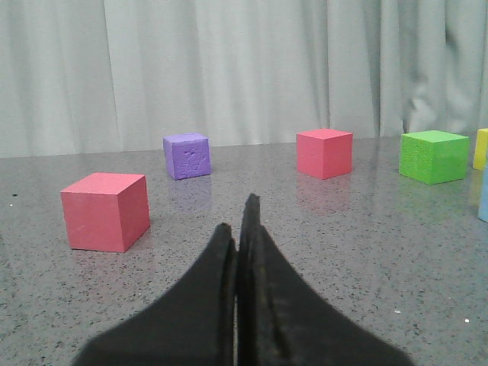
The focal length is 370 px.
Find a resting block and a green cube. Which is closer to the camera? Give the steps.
Resting block: at (105, 207), depth ≈ 35.4 cm
Green cube: at (432, 155), depth ≈ 49.7 cm
Comparison: 35.4 < 49.7
Answer: resting block
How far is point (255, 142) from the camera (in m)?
0.80
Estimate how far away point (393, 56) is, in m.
0.76
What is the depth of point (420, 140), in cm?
51.2
